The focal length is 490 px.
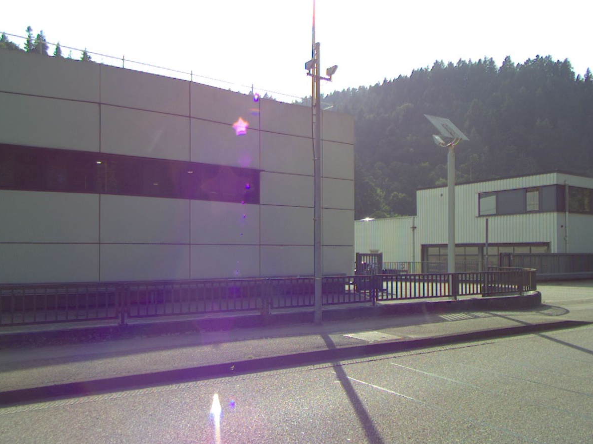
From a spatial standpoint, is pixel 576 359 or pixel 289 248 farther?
pixel 289 248

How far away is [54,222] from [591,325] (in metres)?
13.2

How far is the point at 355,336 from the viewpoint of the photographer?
23.9ft

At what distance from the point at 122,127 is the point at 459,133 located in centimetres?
976

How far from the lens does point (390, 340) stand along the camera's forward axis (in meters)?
7.36

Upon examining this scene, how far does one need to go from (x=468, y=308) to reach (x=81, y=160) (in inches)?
452

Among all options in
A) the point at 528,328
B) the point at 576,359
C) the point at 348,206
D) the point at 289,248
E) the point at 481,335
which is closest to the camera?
the point at 576,359

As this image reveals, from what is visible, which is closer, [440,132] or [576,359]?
[576,359]

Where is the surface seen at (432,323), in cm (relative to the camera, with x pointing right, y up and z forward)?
(232, -170, 875)

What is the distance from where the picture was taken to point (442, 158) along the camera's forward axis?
44.8 ft

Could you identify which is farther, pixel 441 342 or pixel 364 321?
pixel 364 321

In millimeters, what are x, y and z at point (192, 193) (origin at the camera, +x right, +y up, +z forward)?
(-3619, 947, 16792)

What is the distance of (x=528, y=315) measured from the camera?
10.1 meters

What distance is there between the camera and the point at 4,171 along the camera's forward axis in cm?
1320

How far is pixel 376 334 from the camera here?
25.1 feet

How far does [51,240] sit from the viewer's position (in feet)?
44.5

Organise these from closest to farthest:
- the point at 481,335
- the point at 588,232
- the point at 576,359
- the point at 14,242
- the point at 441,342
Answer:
the point at 576,359 → the point at 441,342 → the point at 481,335 → the point at 14,242 → the point at 588,232

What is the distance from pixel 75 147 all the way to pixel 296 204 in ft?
28.2

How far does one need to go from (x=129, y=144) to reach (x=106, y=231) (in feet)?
8.95

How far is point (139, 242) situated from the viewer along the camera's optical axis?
1505cm

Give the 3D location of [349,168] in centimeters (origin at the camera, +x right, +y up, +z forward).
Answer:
(215, 213, 2110)

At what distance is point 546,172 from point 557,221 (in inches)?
113

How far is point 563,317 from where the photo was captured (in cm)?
1032
